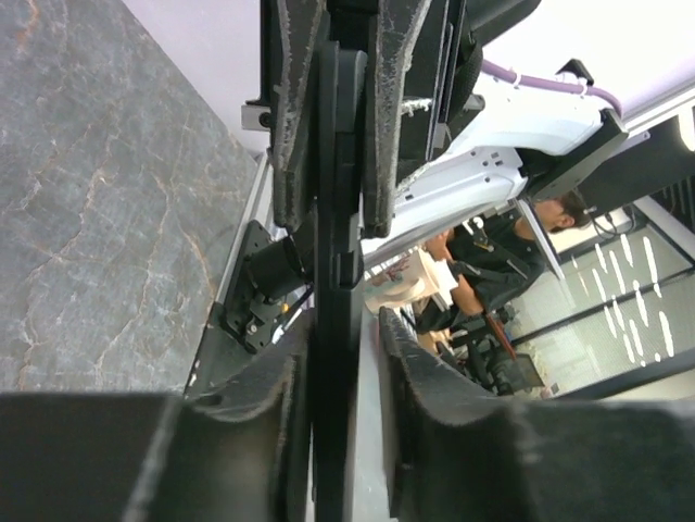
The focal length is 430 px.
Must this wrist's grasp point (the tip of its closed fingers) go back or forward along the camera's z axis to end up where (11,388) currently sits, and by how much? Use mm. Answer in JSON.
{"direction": "forward", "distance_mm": 94}

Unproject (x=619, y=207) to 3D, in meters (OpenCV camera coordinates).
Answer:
(0.554, -0.114, 0.881)

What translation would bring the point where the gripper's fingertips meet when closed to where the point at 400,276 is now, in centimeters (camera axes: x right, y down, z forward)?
(8.9, 0.8, 65.4)

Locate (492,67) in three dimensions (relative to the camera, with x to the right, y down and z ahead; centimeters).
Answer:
(10.4, -14.6, 31.9)

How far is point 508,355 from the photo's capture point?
369.8 cm

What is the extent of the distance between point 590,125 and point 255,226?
15.85 inches

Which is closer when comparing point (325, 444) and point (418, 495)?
point (418, 495)

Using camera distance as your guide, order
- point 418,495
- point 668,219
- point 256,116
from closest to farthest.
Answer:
point 418,495 → point 256,116 → point 668,219

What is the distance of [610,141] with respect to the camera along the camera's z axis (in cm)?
40.1

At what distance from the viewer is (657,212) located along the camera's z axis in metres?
3.85

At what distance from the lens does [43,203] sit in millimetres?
317

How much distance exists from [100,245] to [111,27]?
0.32 metres

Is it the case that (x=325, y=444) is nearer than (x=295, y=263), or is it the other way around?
(x=325, y=444)

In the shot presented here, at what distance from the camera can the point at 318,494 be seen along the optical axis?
0.11 meters

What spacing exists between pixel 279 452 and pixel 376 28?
96mm

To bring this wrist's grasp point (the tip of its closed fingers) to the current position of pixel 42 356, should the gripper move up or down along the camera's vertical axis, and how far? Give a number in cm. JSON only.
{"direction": "down", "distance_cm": 4.0}

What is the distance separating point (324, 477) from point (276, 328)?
40.7 centimetres

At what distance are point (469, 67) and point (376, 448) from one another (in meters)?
0.52

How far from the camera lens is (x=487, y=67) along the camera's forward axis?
1.039 feet

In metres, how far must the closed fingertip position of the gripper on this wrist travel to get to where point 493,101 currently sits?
0.24

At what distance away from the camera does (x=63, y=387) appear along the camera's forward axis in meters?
0.27

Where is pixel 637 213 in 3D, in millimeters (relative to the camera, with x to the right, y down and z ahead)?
(2643, -450, 3927)

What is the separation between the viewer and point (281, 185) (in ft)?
0.29

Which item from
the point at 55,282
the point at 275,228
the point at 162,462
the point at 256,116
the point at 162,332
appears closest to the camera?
the point at 162,462

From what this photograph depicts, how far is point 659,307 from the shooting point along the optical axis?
369.9cm

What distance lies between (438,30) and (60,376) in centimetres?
29.4

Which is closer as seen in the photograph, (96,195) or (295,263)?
(96,195)
